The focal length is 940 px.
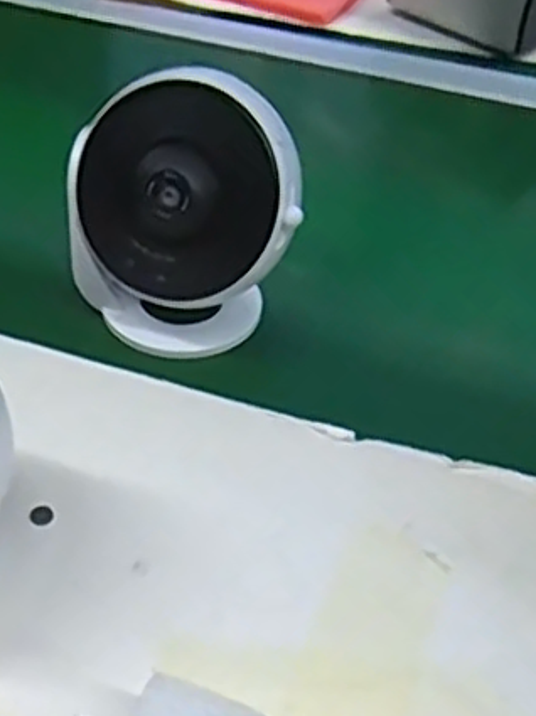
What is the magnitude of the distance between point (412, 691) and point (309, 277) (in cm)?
89.9

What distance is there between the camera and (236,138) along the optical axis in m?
0.445

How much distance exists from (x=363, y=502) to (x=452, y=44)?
470 millimetres

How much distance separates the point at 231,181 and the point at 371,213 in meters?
0.751

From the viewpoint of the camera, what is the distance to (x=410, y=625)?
14.84 inches

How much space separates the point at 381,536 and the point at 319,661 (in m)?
0.072

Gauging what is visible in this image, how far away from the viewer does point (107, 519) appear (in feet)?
1.309

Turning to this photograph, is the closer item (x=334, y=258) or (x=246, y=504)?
(x=246, y=504)

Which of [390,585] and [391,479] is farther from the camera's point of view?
[391,479]

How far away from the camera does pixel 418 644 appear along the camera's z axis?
0.370 meters

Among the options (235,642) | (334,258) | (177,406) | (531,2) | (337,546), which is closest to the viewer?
(235,642)

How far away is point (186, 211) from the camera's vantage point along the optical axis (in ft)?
1.492

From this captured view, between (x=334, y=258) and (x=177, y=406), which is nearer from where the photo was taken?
(x=177, y=406)

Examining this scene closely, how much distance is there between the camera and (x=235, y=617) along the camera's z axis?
369 millimetres

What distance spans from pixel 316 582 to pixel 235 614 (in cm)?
3.9

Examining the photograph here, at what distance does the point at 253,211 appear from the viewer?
45.3 cm

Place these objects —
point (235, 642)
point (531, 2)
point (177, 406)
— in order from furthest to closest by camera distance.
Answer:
point (531, 2) > point (177, 406) > point (235, 642)

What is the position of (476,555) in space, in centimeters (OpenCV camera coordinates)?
(9.0, 8.7, 40.8)

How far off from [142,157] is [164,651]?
228mm

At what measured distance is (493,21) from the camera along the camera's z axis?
2.499 ft

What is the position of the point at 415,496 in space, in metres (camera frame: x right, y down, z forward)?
(0.067, 0.064, 0.428)

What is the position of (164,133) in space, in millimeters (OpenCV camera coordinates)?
(-48, -99, 449)

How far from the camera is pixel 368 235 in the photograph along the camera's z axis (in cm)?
119.9
